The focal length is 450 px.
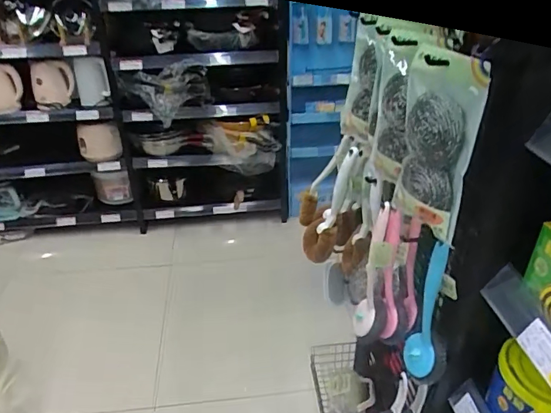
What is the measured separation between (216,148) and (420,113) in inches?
83.72

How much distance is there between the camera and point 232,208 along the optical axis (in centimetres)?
276.6

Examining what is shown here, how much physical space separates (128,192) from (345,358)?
5.978 ft

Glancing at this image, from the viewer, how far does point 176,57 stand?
260.0cm

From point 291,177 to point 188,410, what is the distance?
1473mm

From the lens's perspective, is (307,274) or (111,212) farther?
(111,212)

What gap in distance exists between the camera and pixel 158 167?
8.840 ft

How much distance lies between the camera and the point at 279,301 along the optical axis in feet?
6.734

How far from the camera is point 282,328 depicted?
6.846ft

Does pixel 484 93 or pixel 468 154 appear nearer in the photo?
pixel 484 93

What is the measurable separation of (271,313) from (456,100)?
1.726 metres

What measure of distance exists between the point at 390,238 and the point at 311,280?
1.154 meters

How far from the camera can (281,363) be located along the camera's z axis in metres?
2.033

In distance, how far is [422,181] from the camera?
604 mm

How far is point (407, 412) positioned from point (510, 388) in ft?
0.973

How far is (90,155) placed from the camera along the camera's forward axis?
8.844 feet

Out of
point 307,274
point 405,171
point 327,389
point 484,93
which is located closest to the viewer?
point 484,93

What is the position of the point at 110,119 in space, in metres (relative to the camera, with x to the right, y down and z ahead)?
(-1.002, -0.529, 2.722)

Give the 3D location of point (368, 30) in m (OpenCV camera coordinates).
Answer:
(0.171, -0.325, 0.826)

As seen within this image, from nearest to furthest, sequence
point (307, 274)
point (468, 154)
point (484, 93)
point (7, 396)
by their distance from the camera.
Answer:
point (484, 93)
point (468, 154)
point (7, 396)
point (307, 274)

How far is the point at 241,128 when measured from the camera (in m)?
2.685

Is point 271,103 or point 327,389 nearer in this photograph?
point 327,389

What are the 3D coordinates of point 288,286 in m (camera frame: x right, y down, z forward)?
(0.058, 0.353, 1.984)
